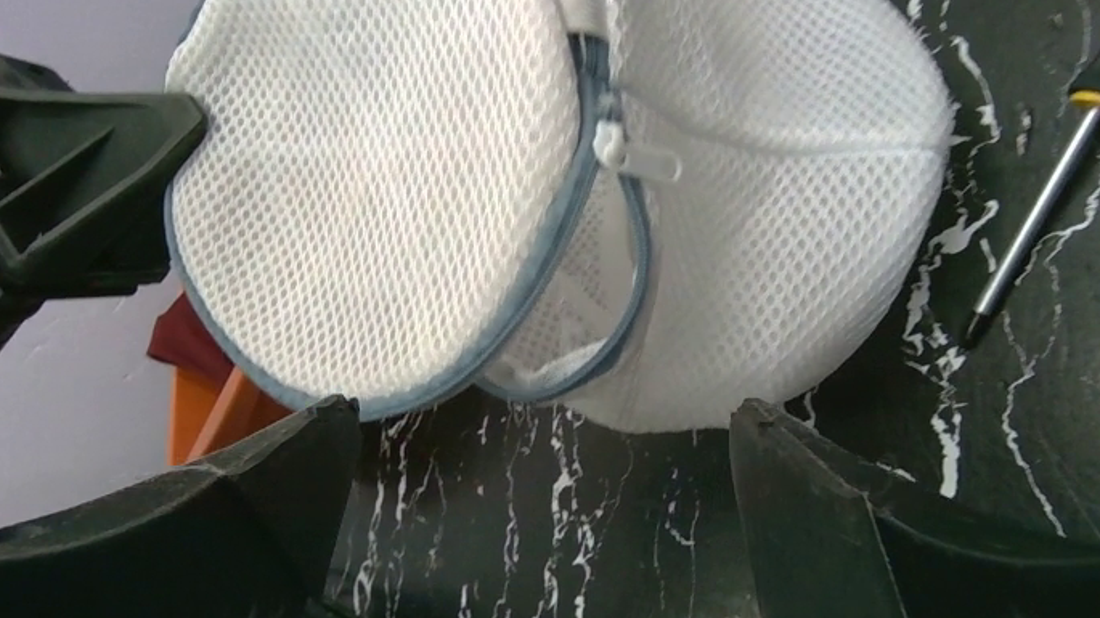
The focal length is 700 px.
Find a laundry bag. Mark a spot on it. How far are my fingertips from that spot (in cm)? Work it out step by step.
Where the fingertips would meet: pixel (539, 414), depth ~ 14.9 cm
Laundry bag: pixel (558, 180), depth ~ 16.4 cm
Ahead = object depth - fingertip depth = 16.4 - 14.9 = 1.5 cm
Right of the fingertips ~ 0.4 cm
Down from the fingertips ~ -5.3 cm
Distance = sqrt(ahead**2 + right**2 + down**2) = sqrt(1.5**2 + 0.4**2 + (-5.3)**2) = 5.5 cm
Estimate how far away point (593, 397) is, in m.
0.20
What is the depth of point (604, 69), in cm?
16.1
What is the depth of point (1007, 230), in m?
0.21
